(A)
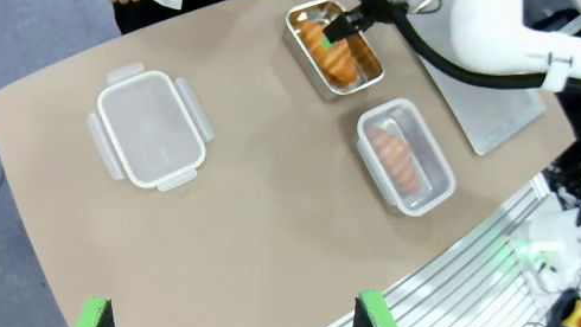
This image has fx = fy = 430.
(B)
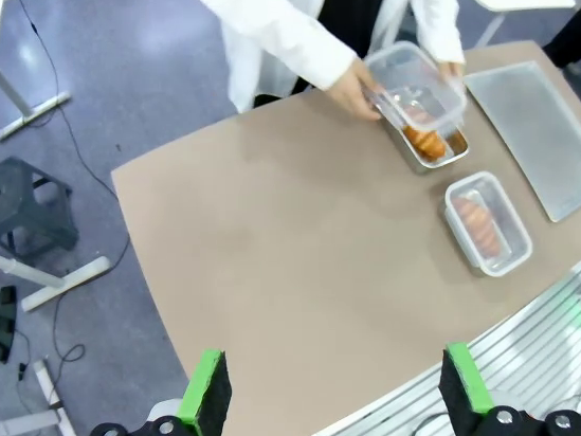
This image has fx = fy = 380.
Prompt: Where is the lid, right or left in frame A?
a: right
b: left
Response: b

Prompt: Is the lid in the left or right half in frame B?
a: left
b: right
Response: b

